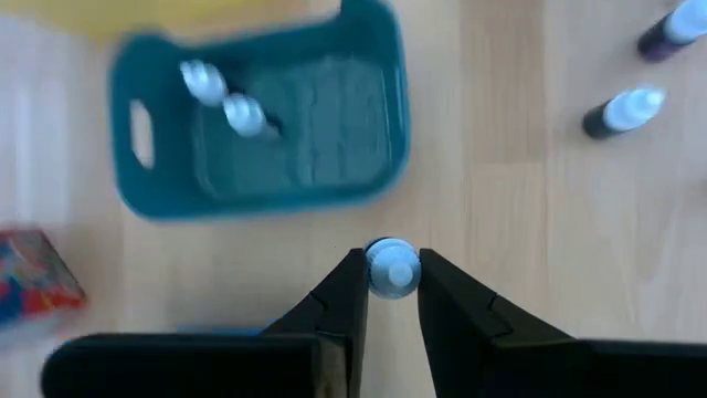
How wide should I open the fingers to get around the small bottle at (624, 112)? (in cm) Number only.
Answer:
1.7
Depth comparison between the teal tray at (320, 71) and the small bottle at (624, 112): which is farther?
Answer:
teal tray
